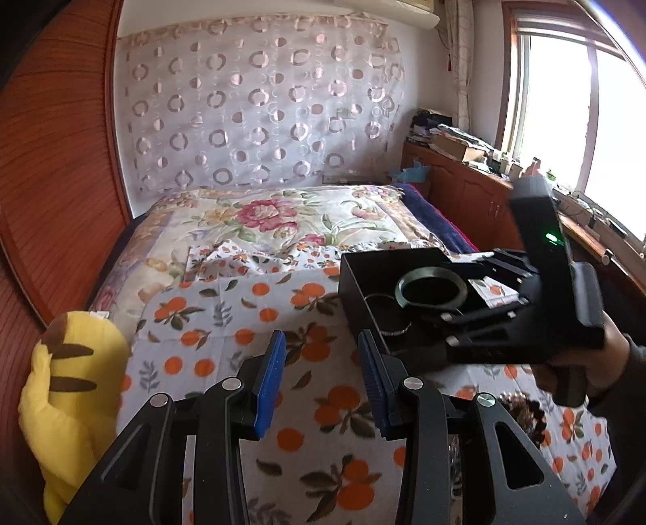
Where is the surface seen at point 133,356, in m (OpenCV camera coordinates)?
(-0.203, 0.087, 0.198)

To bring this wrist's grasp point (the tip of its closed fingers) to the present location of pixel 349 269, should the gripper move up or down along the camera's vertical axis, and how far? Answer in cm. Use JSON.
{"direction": "up", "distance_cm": 4.0}

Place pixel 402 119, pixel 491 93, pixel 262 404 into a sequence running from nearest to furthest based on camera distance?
pixel 262 404, pixel 491 93, pixel 402 119

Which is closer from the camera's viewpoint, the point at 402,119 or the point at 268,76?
the point at 268,76

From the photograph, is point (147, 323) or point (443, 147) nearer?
point (147, 323)

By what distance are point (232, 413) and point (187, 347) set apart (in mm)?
191

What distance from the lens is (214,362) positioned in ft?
0.692

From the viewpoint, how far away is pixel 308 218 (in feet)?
3.379

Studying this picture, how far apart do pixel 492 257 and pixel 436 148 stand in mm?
1885

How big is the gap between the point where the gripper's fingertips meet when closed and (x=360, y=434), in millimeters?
104

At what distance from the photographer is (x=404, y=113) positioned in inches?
69.82

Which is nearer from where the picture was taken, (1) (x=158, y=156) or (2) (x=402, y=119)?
(1) (x=158, y=156)

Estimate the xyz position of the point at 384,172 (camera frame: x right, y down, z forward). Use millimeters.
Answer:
(557, -927, 2061)

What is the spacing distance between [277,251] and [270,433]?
710 millimetres

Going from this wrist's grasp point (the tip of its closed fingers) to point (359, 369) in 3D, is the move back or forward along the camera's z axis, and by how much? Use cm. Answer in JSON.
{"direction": "forward", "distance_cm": 8.6}

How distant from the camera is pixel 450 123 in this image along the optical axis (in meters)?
1.645

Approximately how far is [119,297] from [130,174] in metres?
1.650

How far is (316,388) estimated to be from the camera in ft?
0.656

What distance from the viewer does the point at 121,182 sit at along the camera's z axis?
799mm

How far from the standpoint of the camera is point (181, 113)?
1.344 m

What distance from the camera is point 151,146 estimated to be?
1.405 meters

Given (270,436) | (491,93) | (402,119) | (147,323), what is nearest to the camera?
(270,436)

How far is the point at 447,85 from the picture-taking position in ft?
5.069

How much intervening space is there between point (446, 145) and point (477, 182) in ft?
1.433

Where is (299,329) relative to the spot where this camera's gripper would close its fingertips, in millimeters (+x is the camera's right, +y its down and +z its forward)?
(-23, 21, 120)

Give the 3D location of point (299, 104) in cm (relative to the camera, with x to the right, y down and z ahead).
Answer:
(-17.9, -130.9, 157.8)

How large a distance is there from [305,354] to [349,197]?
1116 millimetres
